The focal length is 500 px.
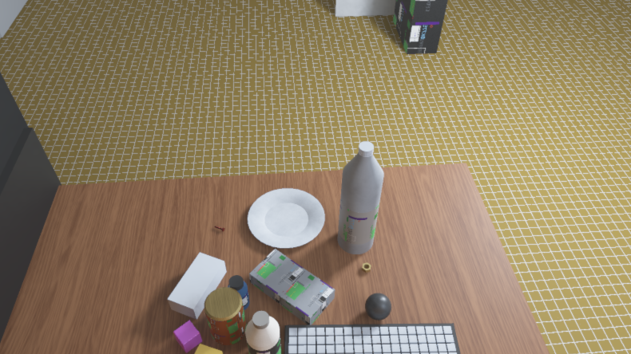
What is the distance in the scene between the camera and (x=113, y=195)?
51.69 inches

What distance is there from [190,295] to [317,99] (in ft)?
6.31

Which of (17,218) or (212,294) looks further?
(17,218)

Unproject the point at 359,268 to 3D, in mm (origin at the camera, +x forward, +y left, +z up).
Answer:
(1166, -104, -214)

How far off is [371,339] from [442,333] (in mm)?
148

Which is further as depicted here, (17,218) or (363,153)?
(17,218)

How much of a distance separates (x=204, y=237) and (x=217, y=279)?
0.14m

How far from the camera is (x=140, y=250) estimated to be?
119.3 cm

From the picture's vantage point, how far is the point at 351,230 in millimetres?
1133

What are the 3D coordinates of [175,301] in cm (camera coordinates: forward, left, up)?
(105.2, 29.4, -26.2)

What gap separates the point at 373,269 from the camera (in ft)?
3.82

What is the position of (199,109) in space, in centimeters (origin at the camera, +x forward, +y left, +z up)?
(275.1, 64.1, 37.3)

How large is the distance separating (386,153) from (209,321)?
5.573 feet

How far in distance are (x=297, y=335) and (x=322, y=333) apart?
5.1 cm

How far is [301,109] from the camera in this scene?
2765 mm

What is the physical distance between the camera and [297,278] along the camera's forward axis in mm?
1101

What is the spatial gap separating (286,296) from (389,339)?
0.23 metres

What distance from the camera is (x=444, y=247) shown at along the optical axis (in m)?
1.21

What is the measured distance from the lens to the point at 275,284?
3.578 feet

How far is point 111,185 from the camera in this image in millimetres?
1339
